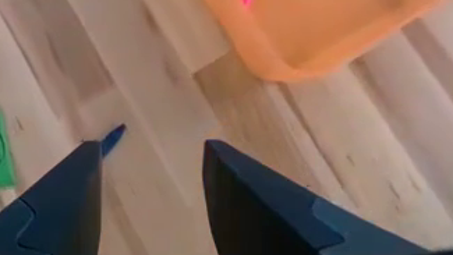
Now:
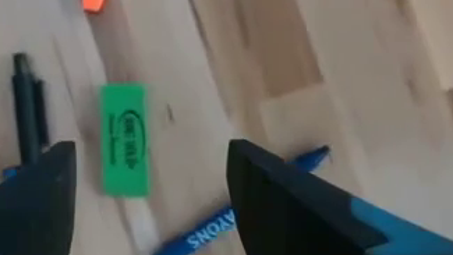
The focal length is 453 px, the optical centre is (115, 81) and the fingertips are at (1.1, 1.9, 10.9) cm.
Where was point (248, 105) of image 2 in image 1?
[70, 108]
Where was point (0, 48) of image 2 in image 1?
out of view
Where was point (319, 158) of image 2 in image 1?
[120, 133]
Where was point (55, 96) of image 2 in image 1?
out of view
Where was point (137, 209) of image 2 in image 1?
[9, 196]
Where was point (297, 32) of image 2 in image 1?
[92, 55]
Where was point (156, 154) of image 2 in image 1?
[14, 153]
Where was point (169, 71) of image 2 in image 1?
[14, 96]
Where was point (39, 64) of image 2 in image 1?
out of view
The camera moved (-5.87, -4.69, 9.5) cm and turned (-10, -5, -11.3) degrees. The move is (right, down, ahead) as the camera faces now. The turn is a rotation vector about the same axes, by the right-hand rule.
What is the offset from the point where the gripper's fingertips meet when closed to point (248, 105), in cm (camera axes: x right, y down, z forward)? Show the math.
Same point in image 1: (70, 108)
Lens distortion: small
Corrected for the turn = (70, 108) rotated by (10, 5, 11.3) degrees = (113, 24)
Shift in x = 113 - 248 = -135 px
Pixels from centre = 113 - 115 = -2 px
Depth = (focal length * move right - pixels from centre * move ahead) / shift = (453 * (-5.87) - (-2) * 9.5) / (-135) = (-2659.11 - (-19)) / (-135) = -2640.11 / (-135) = 19.6 cm
Right of the camera = (x - centre x) * depth / focal length = (248 - 115) * 19.6 / 453 = 5.8 cm
Down from the camera = (y - centre y) * depth / focal length = (105 - 81) * 19.6 / 453 = 1.0 cm
Offset = (right, down, depth) - fingertips = (5.8, 1.0, 19.6) - (1.1, 1.9, 10.9) = (4.7, -0.9, 8.7) cm
Between the fingers? no
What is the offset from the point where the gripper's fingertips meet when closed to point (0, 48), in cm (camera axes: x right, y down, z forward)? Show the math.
Same point in image 1: out of view, so can't triangulate
Estimated depth ~ 20.4 cm
Right of the camera = (x - centre x) * depth / focal length = (0 - 115) * 20.4 / 453 = -5.2 cm
Down from the camera = (y - centre y) * depth / focal length = (48 - 81) * 20.4 / 453 = -1.5 cm
Offset = (right, down, depth) - fingertips = (-5.2, -1.5, 20.4) - (1.1, 1.9, 10.9) = (-6.3, -3.4, 9.5) cm
Between the fingers? no
